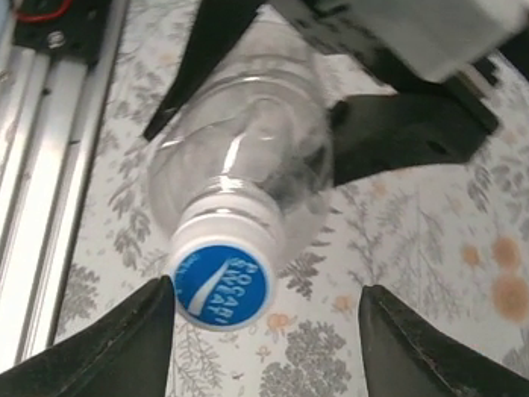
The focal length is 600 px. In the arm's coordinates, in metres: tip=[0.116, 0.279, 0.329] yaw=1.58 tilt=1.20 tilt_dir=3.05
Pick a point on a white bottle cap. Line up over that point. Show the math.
White bottle cap: at (228, 237)
Spot straight below the gripper: (259, 301)
Gap right in the image ≈ -0.011 m
Gap up in the image ≈ 0.015 m
Image right, in the arm's axes = (cos(yaw), sin(yaw)) = (cos(1.58), sin(1.58)) = (-0.009, 1.000)
Image up, in the arm's axes = (-sin(yaw), cos(yaw)) = (-1.000, -0.009)
Move = gap right × image right + gap up × image up = -0.011 × (-0.009, 1.000) + 0.015 × (-1.000, -0.009) = (-0.015, -0.011) m
Target = tip + move = (0.116, 0.279) + (-0.015, -0.011) = (0.101, 0.268) m
Distance to move = √((-0.015)² + (-0.011)²) = 0.019 m
Lined up before moving (within 0.02 m)? 0.019 < 0.02, so yes
